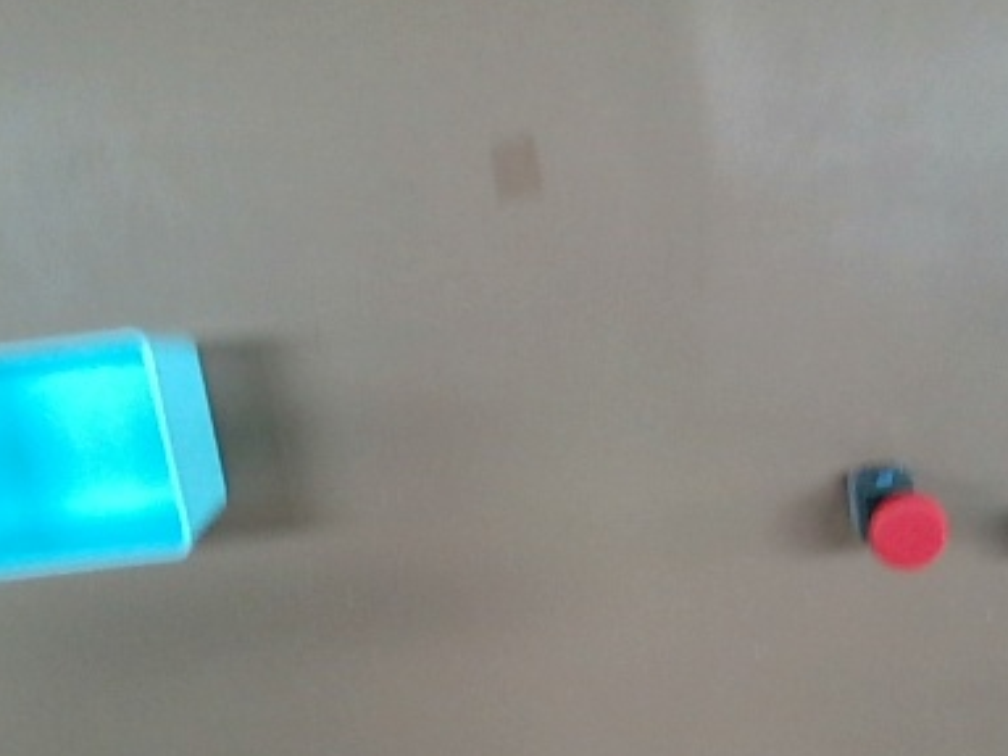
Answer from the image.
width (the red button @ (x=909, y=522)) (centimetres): 4
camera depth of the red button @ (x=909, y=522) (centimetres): 50
